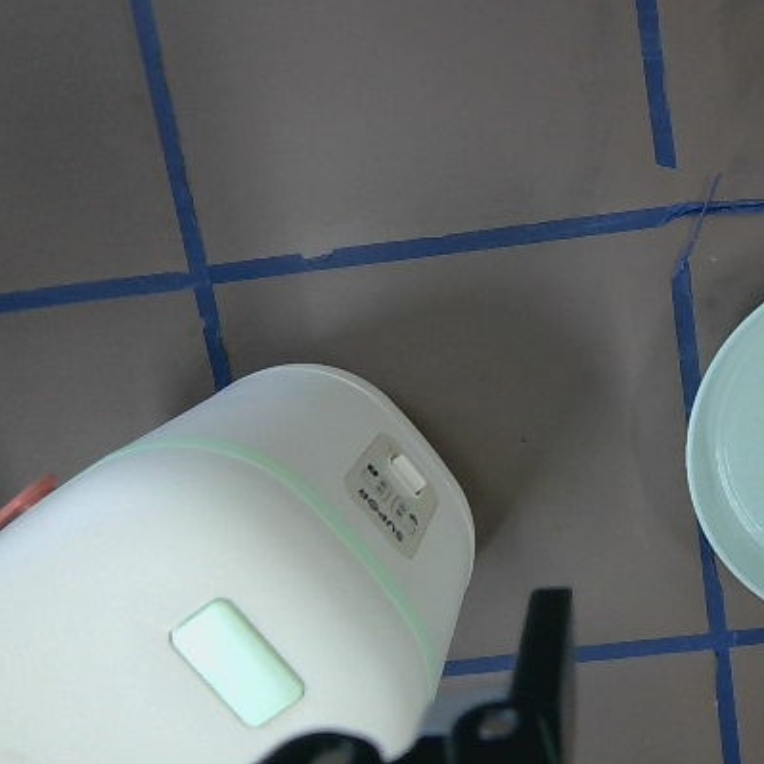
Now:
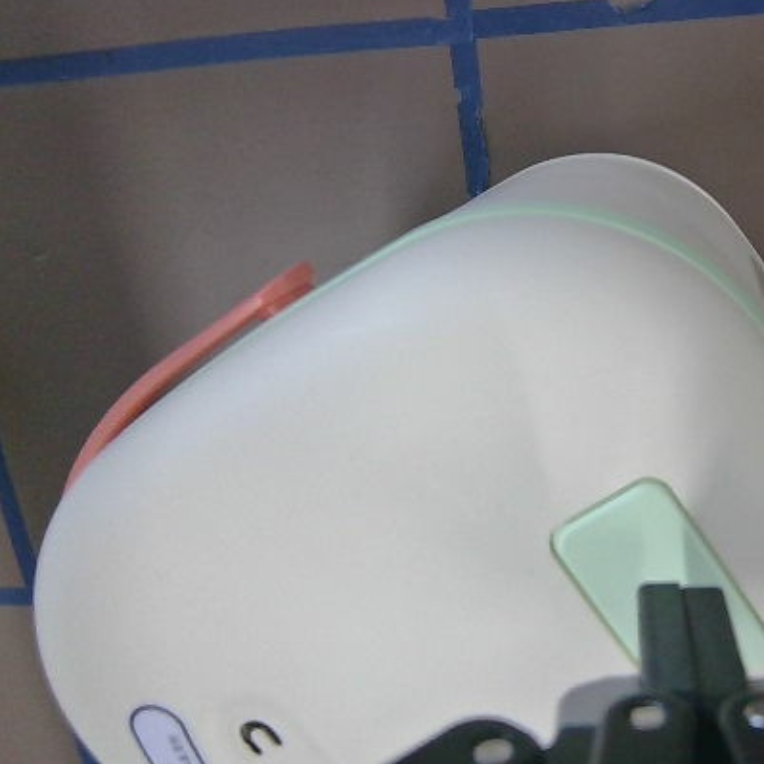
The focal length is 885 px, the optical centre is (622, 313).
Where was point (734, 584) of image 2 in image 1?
[275, 654]
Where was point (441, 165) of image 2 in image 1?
[195, 371]
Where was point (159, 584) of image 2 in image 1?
out of view
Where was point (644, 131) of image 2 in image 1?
[337, 340]
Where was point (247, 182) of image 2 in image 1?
[53, 391]
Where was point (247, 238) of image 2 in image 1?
[56, 431]
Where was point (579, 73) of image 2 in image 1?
[287, 304]
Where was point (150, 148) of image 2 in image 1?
out of view
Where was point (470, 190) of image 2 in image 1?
[217, 388]
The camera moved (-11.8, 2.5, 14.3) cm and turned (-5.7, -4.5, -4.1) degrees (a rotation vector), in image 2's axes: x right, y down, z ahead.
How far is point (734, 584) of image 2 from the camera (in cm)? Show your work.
Match in image 1: (275, 654)
Lens distortion: small
Corrected for the turn = (275, 654) rotated by (5.7, 4.5, 4.1) degrees = (343, 527)
Parallax in x = 343 − 734 = -391 px
Pixels from centre = 343 − 622 = -279 px
Depth = (focal length × move right − pixels from centre × move ahead) ÷ parallax = (885 × (-11.8) − (-279) × 14.3) ÷ (-391) = (-10443 − (-3989.7)) ÷ (-391) = -6453.3 ÷ (-391) = 16.5 cm
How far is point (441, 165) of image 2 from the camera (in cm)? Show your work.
Match in image 1: (195, 371)
Lens distortion: small
Corrected for the turn = (195, 371) rotated by (5.7, 4.5, 4.1) degrees = (278, 255)
Parallax in x = 278 − 441 = -163 px
Pixels from centre = 278 − 622 = -344 px
Depth = (focal length × move right − pixels from centre × move ahead) ÷ parallax = (885 × (-11.8) − (-344) × 14.3) ÷ (-163) = (-10443 − (-4919.2)) ÷ (-163) = -5523.8 ÷ (-163) = 33.9 cm
